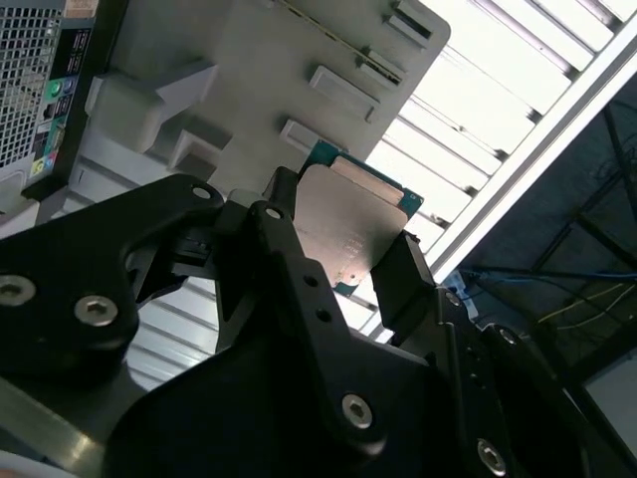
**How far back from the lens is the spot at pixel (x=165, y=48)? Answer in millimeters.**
Approximately 300 millimeters.

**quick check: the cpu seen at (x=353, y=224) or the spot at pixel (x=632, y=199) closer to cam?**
The cpu seen at (x=353, y=224).

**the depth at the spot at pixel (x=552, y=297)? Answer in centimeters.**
Approximately 138.3 centimeters.

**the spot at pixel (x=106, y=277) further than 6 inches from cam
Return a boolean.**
False

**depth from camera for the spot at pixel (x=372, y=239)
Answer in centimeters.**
Approximately 14.7 centimeters.

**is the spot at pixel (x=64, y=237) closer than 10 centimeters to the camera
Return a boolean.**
True

